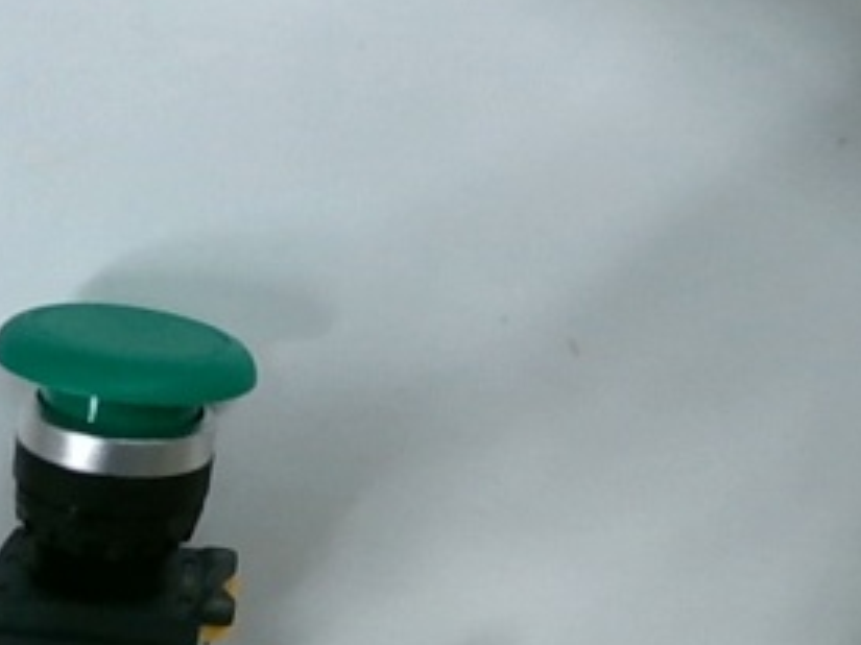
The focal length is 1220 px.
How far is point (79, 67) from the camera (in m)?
0.192
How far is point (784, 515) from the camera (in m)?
0.208
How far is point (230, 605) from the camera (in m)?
0.175
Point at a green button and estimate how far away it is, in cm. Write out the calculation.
Pixel: (117, 371)
Opposite edges: (10, 371), (255, 371)
Size in pixels = 255 - 10 = 245 px
True size: about 3.3 cm
Distance from the camera = focal length * true size / size in pixels = 1220 * 3.3 / 245 = 16.4 cm
